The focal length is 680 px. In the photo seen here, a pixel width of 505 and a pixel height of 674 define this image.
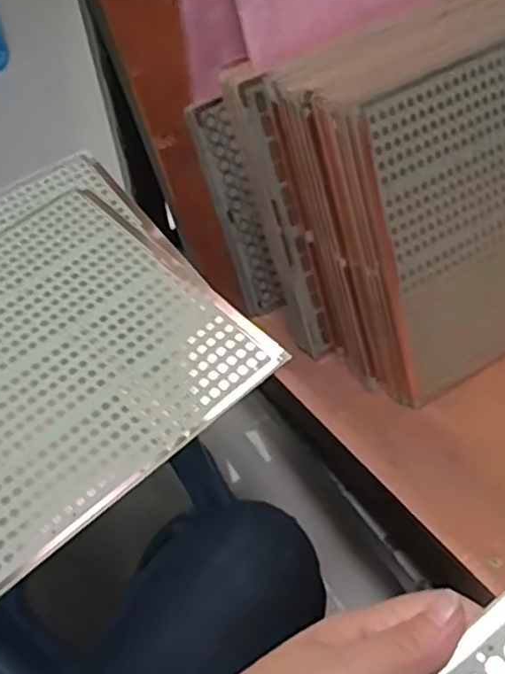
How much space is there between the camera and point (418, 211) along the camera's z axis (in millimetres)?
591

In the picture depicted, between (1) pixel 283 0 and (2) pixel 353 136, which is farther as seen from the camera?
(1) pixel 283 0

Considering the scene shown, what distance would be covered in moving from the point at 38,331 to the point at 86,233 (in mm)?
117

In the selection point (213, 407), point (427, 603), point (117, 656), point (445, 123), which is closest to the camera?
point (427, 603)

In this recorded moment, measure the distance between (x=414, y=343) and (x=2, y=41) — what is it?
1546 millimetres

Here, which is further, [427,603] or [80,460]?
[80,460]

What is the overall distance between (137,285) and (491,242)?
331 millimetres

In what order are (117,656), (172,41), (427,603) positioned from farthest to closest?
(172,41) > (117,656) > (427,603)

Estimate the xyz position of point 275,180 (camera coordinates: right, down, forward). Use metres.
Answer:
(0.023, -0.149, 0.653)

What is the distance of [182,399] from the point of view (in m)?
0.517

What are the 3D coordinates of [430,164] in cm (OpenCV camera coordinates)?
(15.1, -14.6, 58.0)

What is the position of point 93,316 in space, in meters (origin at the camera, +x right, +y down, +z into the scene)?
(-0.133, -0.017, 0.577)

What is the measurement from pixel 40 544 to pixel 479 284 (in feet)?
1.497

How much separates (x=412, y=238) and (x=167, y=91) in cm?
28.6

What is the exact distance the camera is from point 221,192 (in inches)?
29.37

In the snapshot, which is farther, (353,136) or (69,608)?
(69,608)

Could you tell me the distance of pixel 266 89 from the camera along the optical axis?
59.8 centimetres

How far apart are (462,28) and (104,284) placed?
0.386 metres

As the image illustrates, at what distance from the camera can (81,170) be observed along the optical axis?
2.251 ft

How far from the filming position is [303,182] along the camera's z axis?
630 mm

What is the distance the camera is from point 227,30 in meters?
0.690

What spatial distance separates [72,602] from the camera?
2.059 ft

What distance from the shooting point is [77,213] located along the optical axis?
66.0 cm
